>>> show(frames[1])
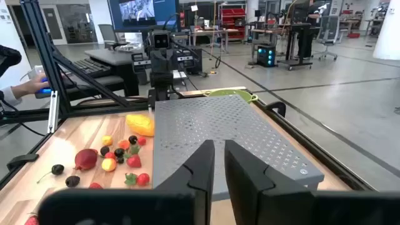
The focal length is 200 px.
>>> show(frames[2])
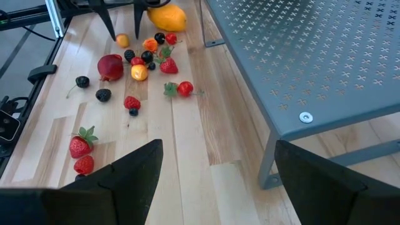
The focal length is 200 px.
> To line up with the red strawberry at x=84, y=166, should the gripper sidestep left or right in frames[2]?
Left
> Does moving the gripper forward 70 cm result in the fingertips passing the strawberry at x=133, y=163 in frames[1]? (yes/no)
Yes
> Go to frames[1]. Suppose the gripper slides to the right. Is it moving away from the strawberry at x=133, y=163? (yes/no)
Yes
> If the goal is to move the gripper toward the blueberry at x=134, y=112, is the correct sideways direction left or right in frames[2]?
Left
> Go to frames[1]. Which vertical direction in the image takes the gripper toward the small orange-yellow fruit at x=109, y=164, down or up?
Down
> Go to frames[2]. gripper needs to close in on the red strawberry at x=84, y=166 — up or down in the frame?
Down
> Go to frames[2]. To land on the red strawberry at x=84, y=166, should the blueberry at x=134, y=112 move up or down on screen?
Down
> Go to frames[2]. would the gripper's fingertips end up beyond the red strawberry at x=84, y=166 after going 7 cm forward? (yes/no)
No
